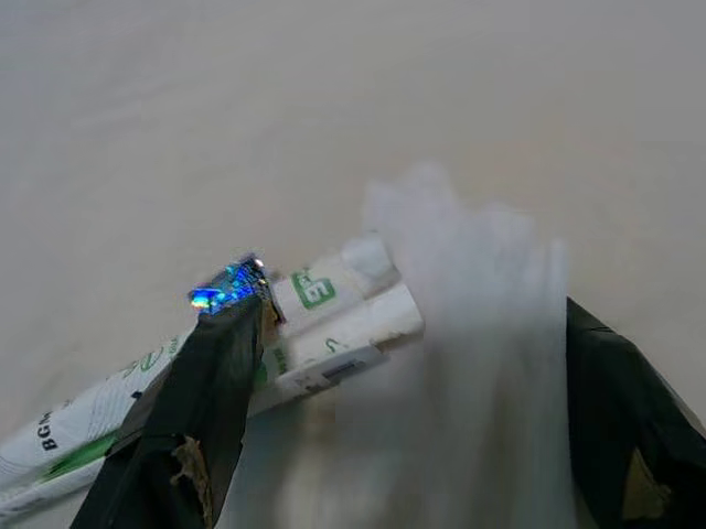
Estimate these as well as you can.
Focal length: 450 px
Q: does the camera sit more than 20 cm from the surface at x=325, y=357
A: Nope.
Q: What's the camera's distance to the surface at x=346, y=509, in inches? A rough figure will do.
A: 4 in.
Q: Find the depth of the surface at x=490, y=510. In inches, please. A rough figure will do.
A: 3 in.
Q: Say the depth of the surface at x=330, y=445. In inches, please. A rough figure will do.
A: 4 in.
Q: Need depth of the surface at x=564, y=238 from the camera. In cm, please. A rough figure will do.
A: 10 cm.
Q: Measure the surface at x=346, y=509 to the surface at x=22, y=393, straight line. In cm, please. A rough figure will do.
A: 10 cm.
